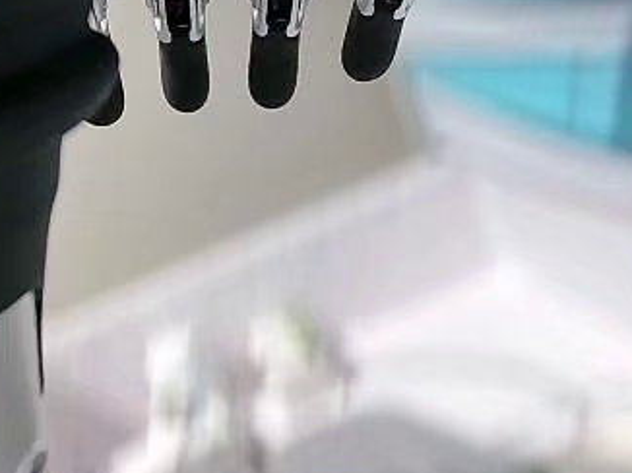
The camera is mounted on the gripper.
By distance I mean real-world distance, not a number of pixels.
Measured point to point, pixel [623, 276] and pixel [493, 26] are 15.5 centimetres apart.
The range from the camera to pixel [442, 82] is 46.0 centimetres.
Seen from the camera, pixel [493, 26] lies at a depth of 35.7 centimetres.
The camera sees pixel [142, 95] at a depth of 63.7 centimetres.
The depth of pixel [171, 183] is 67.4 centimetres.
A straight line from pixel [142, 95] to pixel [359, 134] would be 25.0 centimetres long.
